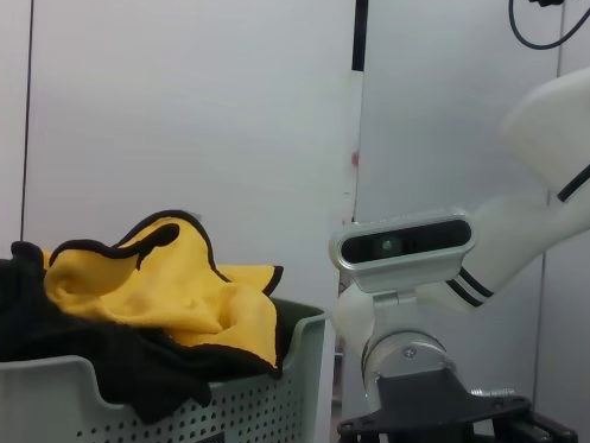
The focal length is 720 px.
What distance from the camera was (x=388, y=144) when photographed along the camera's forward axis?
58.78 inches

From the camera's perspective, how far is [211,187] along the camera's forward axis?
0.899m

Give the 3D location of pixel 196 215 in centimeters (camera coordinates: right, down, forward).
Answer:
(-12.2, -0.7, 90.0)

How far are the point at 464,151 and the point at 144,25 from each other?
839 millimetres

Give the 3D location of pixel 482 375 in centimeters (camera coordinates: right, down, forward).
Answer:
(40.3, 33.2, 156.6)

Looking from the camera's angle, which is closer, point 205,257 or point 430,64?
point 205,257

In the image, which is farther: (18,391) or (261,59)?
(261,59)

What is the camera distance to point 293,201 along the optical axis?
0.915 m

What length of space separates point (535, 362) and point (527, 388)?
2.34 inches

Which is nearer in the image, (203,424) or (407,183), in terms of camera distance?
(203,424)

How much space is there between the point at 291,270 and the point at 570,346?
2.827ft

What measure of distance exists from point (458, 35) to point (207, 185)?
31.75 inches

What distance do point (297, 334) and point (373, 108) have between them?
0.928 meters

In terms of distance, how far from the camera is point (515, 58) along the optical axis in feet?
4.902

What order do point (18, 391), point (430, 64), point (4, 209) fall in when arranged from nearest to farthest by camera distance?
point (18, 391)
point (4, 209)
point (430, 64)

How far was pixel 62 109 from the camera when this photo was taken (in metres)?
0.863

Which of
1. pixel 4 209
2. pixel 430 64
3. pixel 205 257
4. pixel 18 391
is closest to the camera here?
pixel 18 391

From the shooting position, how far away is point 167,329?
1.903 feet

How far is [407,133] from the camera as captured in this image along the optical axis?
4.901 ft

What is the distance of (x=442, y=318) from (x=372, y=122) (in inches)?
17.42

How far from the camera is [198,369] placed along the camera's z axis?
537mm

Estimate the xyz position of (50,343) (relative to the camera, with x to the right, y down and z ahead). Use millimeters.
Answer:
(-162, 81, 488)

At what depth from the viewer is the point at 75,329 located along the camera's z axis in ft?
1.624
